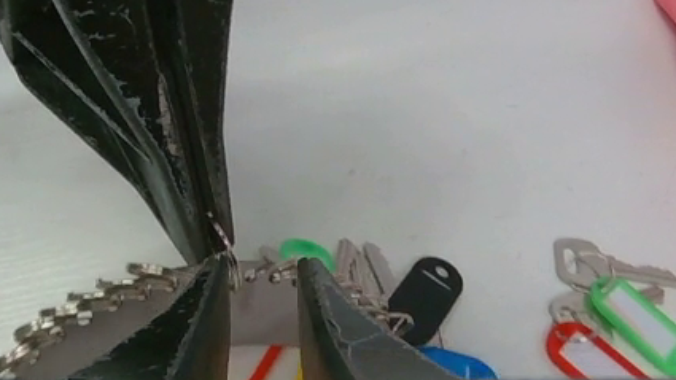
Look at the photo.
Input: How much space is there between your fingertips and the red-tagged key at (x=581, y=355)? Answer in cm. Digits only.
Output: 16.0
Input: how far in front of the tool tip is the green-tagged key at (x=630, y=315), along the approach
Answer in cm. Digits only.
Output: 3.9
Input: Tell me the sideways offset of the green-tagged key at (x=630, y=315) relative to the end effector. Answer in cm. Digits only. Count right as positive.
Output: +14.7
